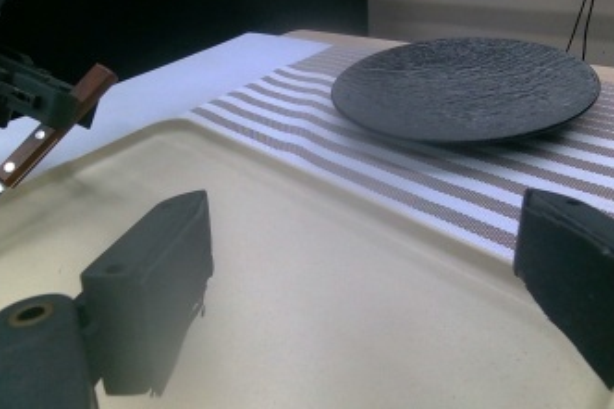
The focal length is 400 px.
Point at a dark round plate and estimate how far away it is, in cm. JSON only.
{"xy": [470, 89], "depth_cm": 34.5}
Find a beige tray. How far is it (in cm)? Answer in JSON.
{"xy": [367, 317], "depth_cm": 18.1}
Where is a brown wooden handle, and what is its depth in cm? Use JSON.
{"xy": [100, 78], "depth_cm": 27.2}
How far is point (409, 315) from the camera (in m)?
0.179
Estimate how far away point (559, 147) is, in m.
0.273
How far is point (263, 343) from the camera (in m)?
0.179
